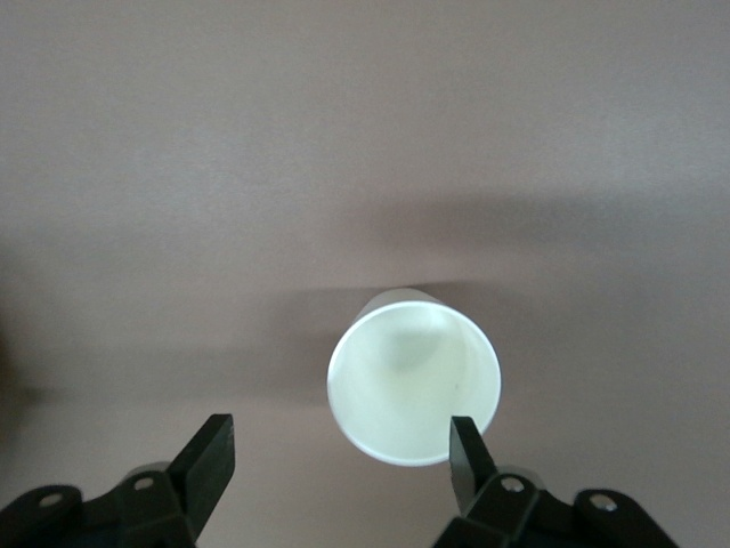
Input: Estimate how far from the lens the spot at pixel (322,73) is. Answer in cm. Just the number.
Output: 24.9
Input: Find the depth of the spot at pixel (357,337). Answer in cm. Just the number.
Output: 27.4
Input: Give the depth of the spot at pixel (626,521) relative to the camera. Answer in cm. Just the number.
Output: 9.4
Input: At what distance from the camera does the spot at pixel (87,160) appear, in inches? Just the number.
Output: 10.2
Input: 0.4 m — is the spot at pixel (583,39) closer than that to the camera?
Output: yes
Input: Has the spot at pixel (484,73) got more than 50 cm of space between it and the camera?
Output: no
